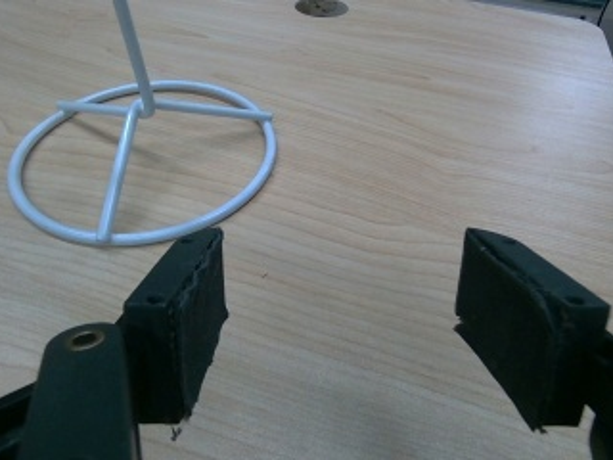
(1) which is nearer, the point at column 276, row 45 or the point at column 445, row 261
(1) the point at column 445, row 261
(2) the point at column 276, row 45
Solution: (1) the point at column 445, row 261
(2) For this photo, is the point at column 407, row 41 or the point at column 278, row 181 closer to the camera?
(1) the point at column 407, row 41
(2) the point at column 278, row 181
Solution: (2) the point at column 278, row 181
(3) Could you estimate how far the point at column 426, row 41 is from the camera?
(1) 13.3 in
(2) 24.5 in
(3) 45.0 in
Solution: (1) 13.3 in
(4) Say whether the point at column 504, row 87 sits closer to the lens than the point at column 510, row 41 does.
(1) Yes
(2) No
Solution: (1) Yes
(5) If I drew a straight line from the point at column 504, row 87 to the point at column 278, row 181, how long would it be?
(1) 3.1 in
(2) 11.5 in
(3) 4.8 in
(4) 7.4 in
Solution: (4) 7.4 in
(6) Determine the distance from the point at column 407, row 41 to the point at column 445, row 261.
(1) 21.4 in
(2) 13.9 in
(3) 5.9 in
(4) 9.0 in
Solution: (4) 9.0 in
